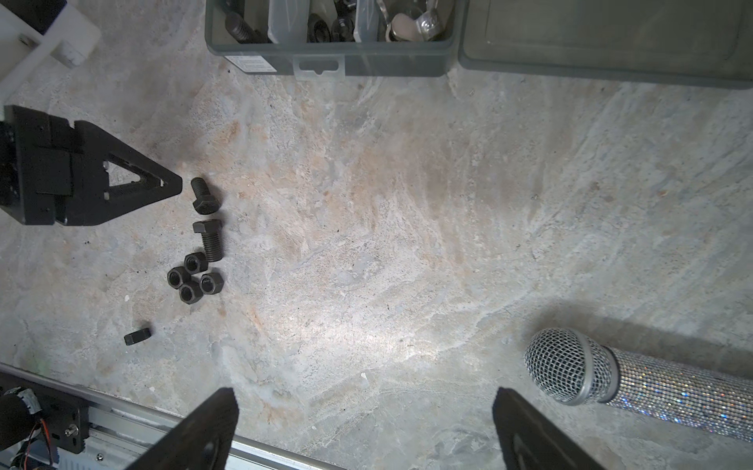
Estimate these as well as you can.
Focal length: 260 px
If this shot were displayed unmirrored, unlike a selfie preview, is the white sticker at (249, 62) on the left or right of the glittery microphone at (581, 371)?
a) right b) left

b)

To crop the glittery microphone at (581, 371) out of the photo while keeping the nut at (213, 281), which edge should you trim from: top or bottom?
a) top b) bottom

b)

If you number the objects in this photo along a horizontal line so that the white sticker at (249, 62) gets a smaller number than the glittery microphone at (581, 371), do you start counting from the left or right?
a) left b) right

a)

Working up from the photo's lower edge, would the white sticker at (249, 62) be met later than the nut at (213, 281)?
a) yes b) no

a)

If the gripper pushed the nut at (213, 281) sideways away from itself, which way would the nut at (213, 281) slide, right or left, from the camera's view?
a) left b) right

a)

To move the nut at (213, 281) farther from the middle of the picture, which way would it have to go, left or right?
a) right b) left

b)

